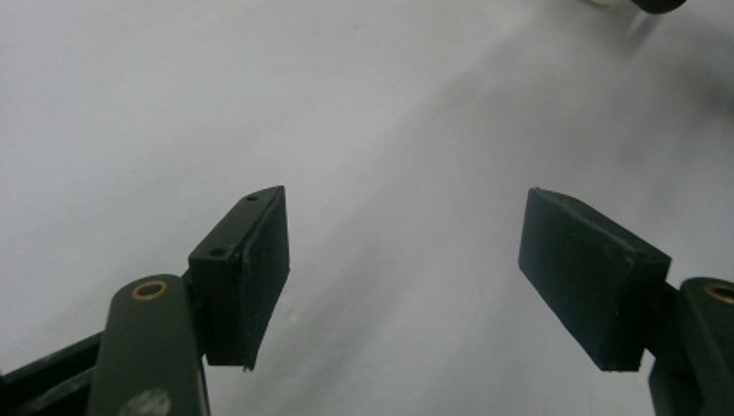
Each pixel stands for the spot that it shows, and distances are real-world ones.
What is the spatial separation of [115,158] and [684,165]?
31.0cm

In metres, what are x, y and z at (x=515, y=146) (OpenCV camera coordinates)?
(0.083, -0.035, 0.210)

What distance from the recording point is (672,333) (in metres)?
0.066

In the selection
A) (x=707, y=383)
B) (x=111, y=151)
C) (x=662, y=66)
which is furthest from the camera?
(x=662, y=66)

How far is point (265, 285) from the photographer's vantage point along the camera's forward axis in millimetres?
85

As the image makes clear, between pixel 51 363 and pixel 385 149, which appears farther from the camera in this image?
pixel 385 149

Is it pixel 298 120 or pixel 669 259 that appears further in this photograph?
pixel 298 120

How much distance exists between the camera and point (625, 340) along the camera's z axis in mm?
73

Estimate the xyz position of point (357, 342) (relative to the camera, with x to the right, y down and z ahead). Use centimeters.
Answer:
(-0.4, 5.2, 14.6)

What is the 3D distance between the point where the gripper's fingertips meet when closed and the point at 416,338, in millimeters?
59

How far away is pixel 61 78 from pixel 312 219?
0.465 ft

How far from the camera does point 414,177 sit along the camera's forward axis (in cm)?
18.8

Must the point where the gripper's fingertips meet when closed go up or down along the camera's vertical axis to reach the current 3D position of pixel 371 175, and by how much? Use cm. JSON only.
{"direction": "up", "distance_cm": 2.3}

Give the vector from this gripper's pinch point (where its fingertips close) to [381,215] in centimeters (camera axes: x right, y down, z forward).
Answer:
(-0.3, -0.4, 6.1)

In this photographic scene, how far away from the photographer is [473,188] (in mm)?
191

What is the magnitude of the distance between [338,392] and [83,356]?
0.094 m

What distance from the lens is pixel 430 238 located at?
0.568ft

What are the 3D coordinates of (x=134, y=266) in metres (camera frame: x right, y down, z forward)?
(-0.091, 0.022, 0.145)

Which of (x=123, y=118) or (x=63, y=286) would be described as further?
(x=123, y=118)

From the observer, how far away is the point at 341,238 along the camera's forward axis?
16.6cm

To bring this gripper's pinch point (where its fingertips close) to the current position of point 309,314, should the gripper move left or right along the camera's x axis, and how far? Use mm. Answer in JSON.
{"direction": "left", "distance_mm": 32}

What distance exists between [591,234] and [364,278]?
0.097 m

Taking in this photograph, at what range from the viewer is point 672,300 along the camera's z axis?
0.225ft

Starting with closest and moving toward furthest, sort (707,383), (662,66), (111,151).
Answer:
(707,383) → (111,151) → (662,66)

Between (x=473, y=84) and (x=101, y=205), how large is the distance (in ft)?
0.667

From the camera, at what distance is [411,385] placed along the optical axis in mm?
142

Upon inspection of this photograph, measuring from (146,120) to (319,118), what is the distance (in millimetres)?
82
